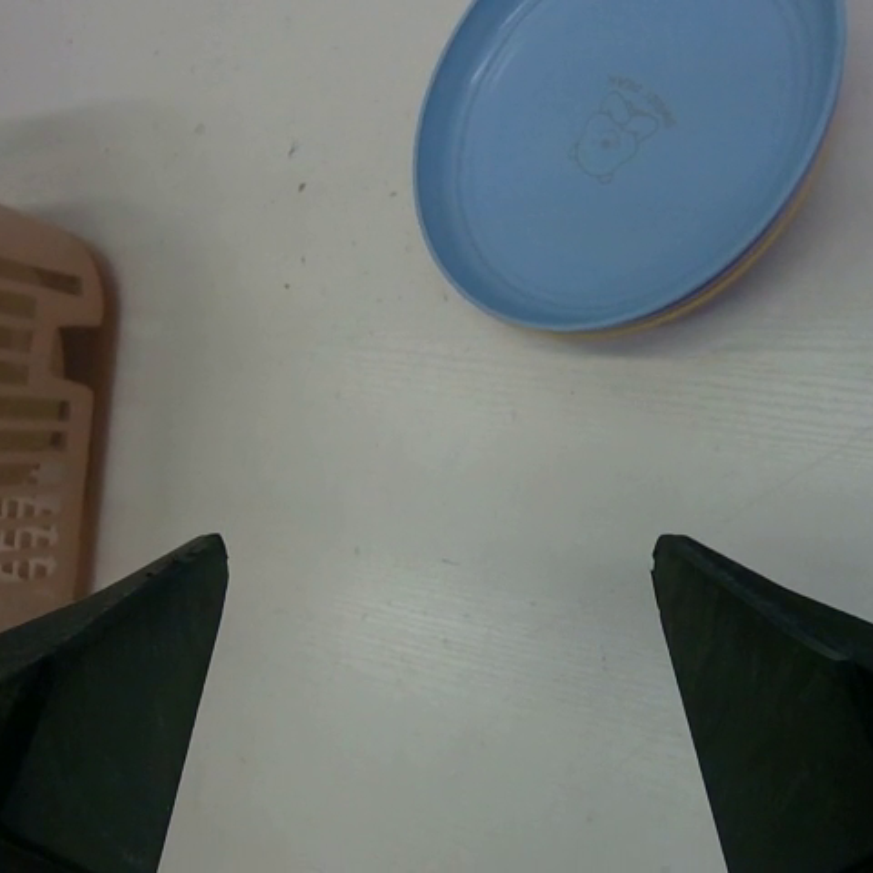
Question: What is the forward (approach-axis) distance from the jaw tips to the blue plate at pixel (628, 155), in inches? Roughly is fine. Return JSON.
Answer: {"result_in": 9}

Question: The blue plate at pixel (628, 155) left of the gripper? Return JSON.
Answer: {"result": false}

